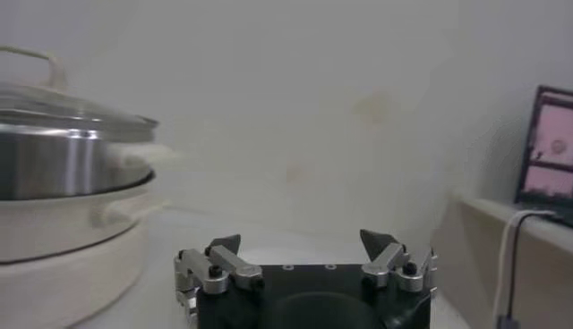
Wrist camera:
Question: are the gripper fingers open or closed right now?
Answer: open, nothing between them

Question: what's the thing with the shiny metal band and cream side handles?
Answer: a stacked steamer pot

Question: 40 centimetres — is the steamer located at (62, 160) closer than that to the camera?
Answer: Yes

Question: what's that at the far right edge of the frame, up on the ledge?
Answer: It's a dark-framed screen showing a pinkish image, probably a laptop or monitor.

